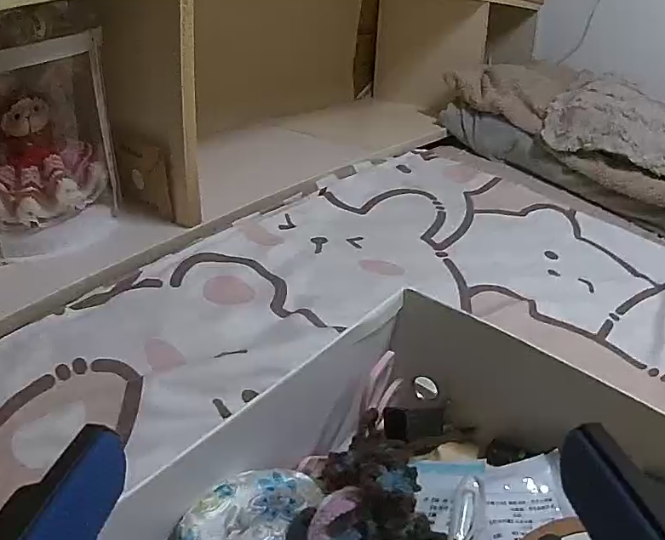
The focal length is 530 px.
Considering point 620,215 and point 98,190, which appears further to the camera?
point 620,215

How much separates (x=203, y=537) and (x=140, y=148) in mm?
426

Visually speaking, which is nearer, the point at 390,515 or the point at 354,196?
the point at 390,515

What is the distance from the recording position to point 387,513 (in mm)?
206

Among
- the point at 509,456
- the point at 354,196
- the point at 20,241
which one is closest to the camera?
the point at 509,456

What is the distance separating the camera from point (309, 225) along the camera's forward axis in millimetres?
598

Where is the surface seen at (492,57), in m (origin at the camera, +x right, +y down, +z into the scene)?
(0.410, -0.549, 1.225)

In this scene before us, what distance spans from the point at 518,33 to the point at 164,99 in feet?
3.388

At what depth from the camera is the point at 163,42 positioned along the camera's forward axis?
1.449 ft

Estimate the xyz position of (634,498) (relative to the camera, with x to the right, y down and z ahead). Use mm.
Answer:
(53, 40, 75)

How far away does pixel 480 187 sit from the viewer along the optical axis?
760 millimetres

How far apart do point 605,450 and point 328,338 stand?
1.158ft

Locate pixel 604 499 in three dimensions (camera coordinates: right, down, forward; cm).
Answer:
(5.2, 4.3, 8.3)

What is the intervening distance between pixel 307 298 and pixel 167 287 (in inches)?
5.11

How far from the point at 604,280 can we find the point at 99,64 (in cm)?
62.4

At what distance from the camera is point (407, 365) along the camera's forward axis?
337mm

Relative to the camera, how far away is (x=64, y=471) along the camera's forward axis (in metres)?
0.085

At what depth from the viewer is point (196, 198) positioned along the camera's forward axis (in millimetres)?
522

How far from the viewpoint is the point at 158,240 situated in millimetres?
507

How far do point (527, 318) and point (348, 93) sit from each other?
72.7 centimetres

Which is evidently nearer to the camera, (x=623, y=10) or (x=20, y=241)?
(x=20, y=241)

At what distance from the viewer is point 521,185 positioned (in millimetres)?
762

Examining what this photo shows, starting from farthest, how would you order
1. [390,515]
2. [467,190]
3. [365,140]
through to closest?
[365,140] > [467,190] > [390,515]
